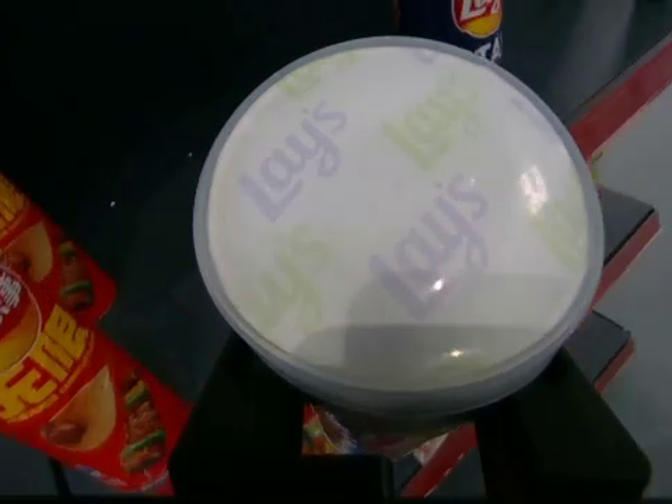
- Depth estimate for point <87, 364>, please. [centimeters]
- 21.3cm.
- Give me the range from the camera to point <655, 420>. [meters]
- The depth is 1.068m.
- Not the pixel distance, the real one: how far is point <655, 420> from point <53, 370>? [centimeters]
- It's about 130.2cm.
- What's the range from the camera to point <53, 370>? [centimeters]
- 19.7cm from the camera.
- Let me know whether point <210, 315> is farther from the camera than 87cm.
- no
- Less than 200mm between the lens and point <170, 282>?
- no
